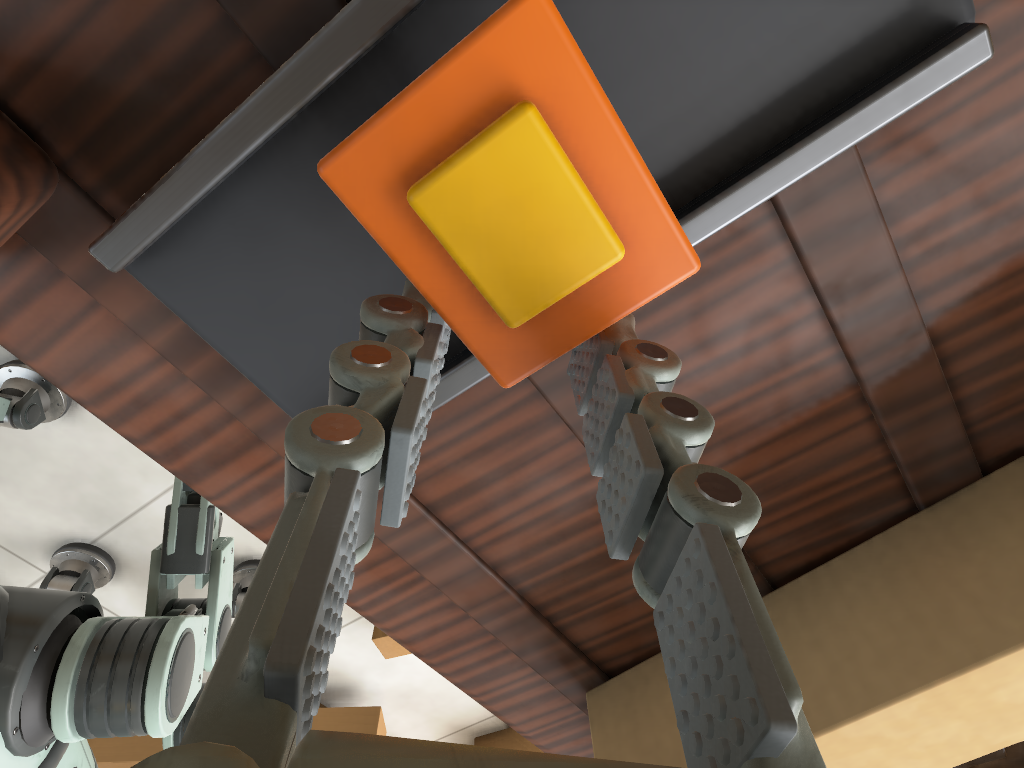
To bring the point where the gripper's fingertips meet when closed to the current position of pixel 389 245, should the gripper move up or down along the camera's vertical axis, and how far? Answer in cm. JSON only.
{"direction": "up", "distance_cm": 2.1}

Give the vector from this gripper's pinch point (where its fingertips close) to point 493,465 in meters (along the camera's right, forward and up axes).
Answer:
(-0.009, 0.118, -0.042)

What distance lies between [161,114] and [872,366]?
0.888ft

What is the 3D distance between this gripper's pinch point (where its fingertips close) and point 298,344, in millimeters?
90

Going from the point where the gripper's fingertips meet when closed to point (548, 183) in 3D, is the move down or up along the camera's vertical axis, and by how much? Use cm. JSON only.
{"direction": "up", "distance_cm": 2.9}

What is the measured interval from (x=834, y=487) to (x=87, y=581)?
1.093 m

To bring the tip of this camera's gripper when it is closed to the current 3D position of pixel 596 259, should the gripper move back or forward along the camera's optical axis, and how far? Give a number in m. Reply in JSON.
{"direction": "back", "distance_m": 0.035}

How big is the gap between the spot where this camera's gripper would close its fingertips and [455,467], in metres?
0.128

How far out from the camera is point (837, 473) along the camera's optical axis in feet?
0.900

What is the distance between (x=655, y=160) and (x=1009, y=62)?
120 millimetres

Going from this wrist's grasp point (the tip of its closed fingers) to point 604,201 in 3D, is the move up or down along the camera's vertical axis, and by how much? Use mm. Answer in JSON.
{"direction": "up", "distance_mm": 28}

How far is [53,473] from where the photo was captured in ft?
2.942

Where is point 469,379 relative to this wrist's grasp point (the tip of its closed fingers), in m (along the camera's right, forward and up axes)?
(-0.015, 0.050, -0.005)

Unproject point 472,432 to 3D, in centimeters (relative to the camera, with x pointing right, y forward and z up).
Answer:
(-1.7, 25.7, -2.1)

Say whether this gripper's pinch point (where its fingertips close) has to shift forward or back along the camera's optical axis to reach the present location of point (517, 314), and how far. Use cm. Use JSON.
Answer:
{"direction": "back", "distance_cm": 2.9}

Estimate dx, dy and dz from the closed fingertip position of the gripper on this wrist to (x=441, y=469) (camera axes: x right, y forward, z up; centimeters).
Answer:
(-3.2, 11.8, -4.4)

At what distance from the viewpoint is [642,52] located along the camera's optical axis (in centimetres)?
15.9

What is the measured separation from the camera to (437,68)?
0.331 feet

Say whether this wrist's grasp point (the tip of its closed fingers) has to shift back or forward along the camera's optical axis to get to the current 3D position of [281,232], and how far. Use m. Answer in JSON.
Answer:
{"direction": "forward", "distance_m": 0.032}

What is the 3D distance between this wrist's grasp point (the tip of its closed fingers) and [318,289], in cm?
7.9
